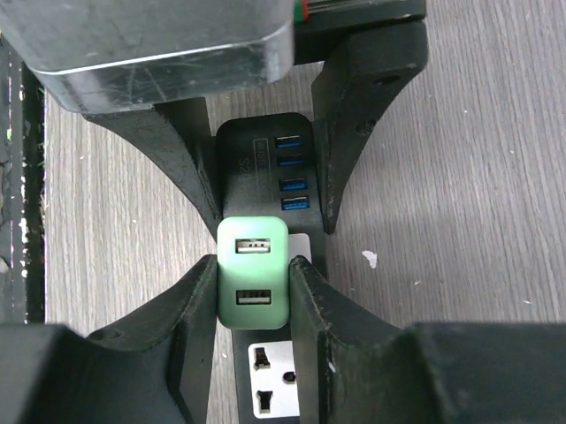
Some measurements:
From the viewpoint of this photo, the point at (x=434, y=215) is 0.212 m away.
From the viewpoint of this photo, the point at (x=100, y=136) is 0.228 m away.
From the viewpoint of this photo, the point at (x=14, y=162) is 0.228 m away.
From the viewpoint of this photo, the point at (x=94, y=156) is 0.226 m away.
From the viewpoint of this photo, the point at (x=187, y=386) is 0.088 m away.
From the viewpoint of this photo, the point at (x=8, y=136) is 0.230 m away.
